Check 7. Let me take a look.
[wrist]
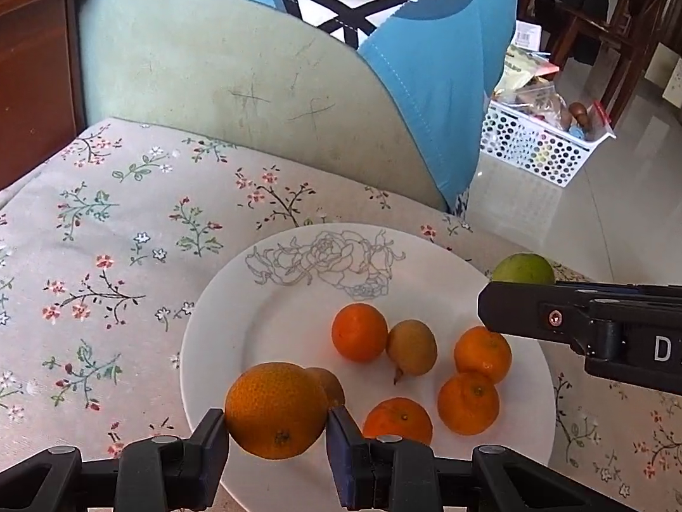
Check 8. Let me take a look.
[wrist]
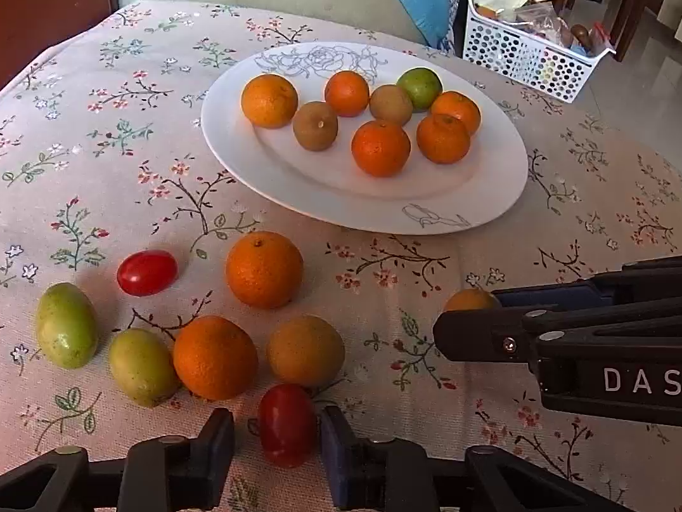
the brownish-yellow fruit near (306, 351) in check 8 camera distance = 167 mm
